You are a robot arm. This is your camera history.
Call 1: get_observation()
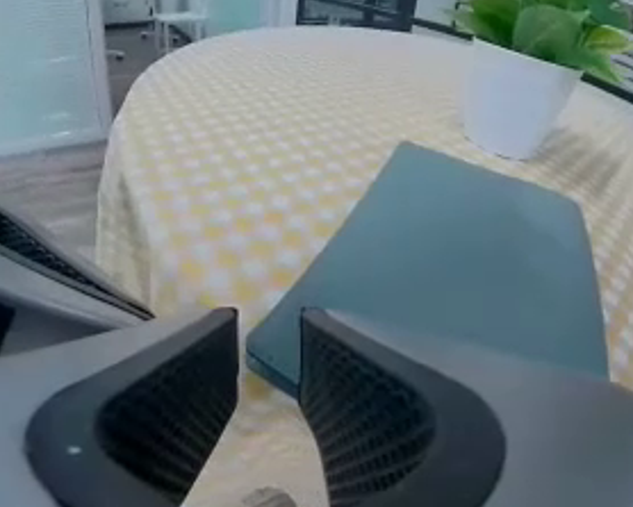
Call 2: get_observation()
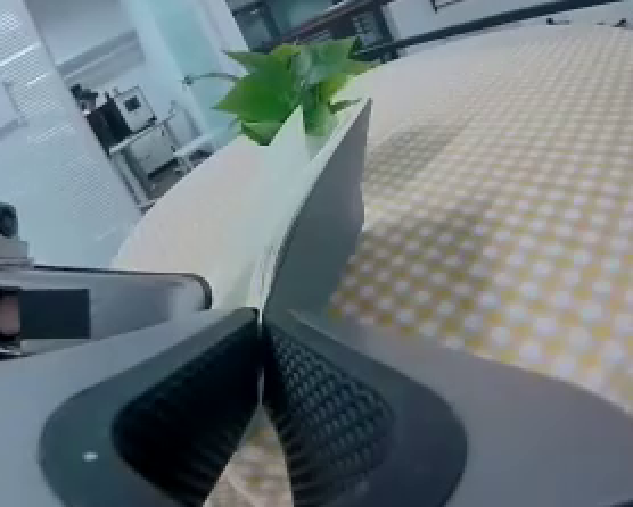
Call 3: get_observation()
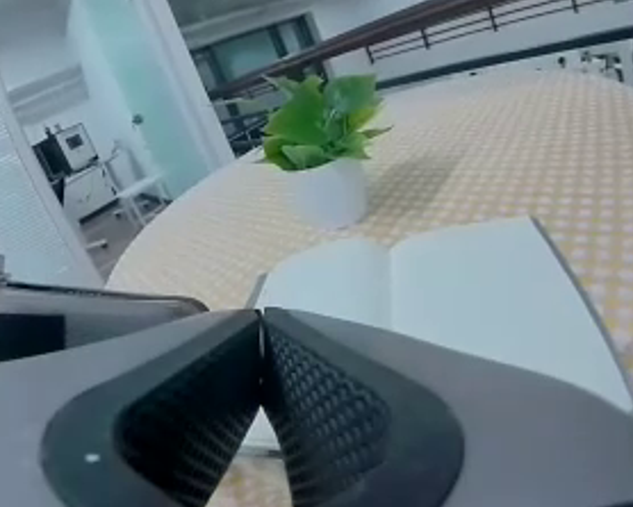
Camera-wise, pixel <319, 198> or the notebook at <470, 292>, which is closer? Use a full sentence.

Between pixel <319, 198> and the notebook at <470, 292>, the one more in the foreground is the notebook at <470, 292>.

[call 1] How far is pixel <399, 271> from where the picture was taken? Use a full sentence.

From the lens, pixel <399, 271> is about 17.9 cm away.

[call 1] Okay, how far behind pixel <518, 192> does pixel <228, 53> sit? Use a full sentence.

Taking pixel <518, 192> as the reference, pixel <228, 53> is farther away by 20.7 cm.

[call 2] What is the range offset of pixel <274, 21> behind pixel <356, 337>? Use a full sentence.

The distance from the camera to pixel <274, 21> exceeds that to pixel <356, 337> by 412.5 cm.

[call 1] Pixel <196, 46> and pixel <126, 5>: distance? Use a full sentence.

The straight-line distance between pixel <196, 46> and pixel <126, 5> is 388.9 cm.

